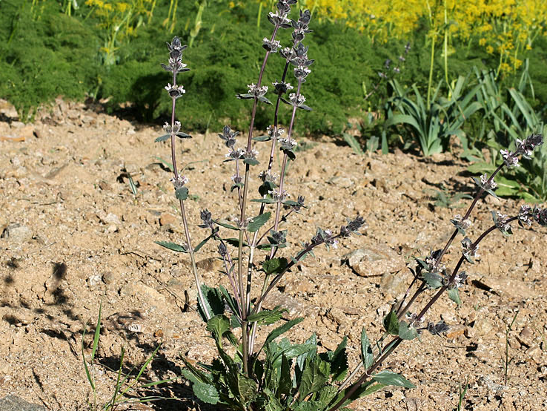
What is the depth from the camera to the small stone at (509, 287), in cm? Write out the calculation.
Edges: (475, 279), (537, 295)
Physical size across the line of sight ≈ 27.4 cm
Size in pixels = sqrt((537 - 475)^2 + (295 - 279)^2) = 64 px
Focal length ≈ 850 px
Distance = focal length * physical size / size in pixels = 850 * 27.4 / 64 = 363.9 cm
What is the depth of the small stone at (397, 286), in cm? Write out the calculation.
Edges: (380, 283), (409, 283)
Physical size across the line of sight ≈ 12.6 cm
Size in pixels = 409 - 380 = 29 px
Distance = focal length * physical size / size in pixels = 850 * 12.6 / 29 = 369.3 cm
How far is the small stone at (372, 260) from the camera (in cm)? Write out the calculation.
Edges: (348, 264), (401, 256)
Physical size across the line of sight ≈ 23.3 cm
Size in pixels = sqrt((401 - 348)^2 + (264 - 256)^2) = 54 px
Distance = focal length * physical size / size in pixels = 850 * 23.3 / 54 = 366.8 cm
